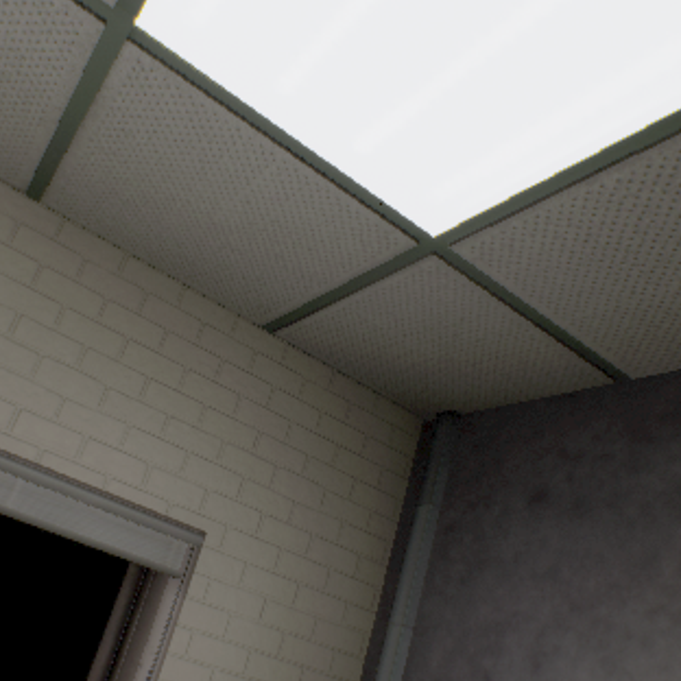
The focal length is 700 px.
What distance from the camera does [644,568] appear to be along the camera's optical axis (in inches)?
81.8

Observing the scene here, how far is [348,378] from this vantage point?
10.1 ft

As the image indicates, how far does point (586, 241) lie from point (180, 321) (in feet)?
4.79

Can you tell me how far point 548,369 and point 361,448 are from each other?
0.87 meters

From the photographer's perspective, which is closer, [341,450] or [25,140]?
[25,140]

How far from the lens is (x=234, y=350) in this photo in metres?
2.77

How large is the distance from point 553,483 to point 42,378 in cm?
181

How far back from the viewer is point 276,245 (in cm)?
229

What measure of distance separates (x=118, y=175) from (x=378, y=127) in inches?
34.7

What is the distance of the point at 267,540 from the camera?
2.65m

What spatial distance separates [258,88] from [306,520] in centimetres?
169

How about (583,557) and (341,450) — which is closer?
(583,557)

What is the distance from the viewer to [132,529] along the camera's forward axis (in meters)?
2.30

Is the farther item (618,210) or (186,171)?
(186,171)

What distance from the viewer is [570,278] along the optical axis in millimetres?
2074

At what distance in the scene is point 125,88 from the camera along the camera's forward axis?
183 centimetres

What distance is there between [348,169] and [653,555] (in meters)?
1.41

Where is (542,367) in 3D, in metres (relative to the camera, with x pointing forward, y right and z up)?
(2.55, 0.69, -0.11)

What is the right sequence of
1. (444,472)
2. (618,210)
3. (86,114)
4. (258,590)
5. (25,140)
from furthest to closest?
(444,472) → (258,590) → (25,140) → (86,114) → (618,210)

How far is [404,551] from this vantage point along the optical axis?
284cm

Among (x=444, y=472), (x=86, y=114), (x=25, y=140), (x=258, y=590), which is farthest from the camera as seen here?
(x=444, y=472)

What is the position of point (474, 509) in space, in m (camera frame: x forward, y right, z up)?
(2.73, 0.51, -0.67)

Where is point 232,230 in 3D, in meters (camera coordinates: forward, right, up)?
(2.27, -0.36, 0.34)
